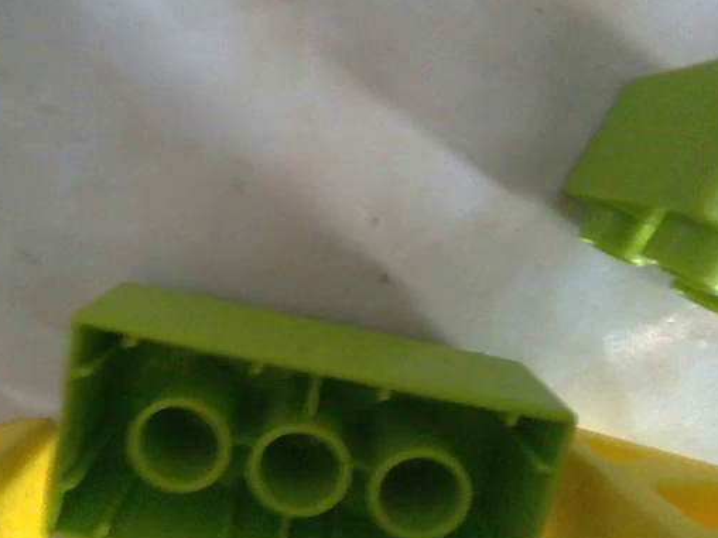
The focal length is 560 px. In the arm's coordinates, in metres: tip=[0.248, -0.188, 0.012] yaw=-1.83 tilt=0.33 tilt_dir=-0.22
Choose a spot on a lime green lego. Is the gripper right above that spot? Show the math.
Lime green lego: pixel (659, 178)
Spot straight below the gripper: (292, 450)
Gap right in the image ≈ 0.045 m
Gap up in the image ≈ 0.046 m
Image right, in the arm's axes = (cos(yaw), sin(yaw)) = (cos(-1.83), sin(-1.83)) = (-0.256, -0.967)
Image up, in the arm's axes = (-sin(yaw), cos(yaw)) = (0.967, -0.256)
Move = gap right × image right + gap up × image up = 0.045 × (-0.256, -0.967) + 0.046 × (0.967, -0.256) = (0.033, -0.055) m
Goal = tip + move = (0.248, -0.188) + (0.033, -0.055) = (0.281, -0.243) m
Length of the move = √(0.033² + (-0.055)²) = 0.064 m
Lined up (within 0.02 m)? 0.064 ≥ 0.02, so no
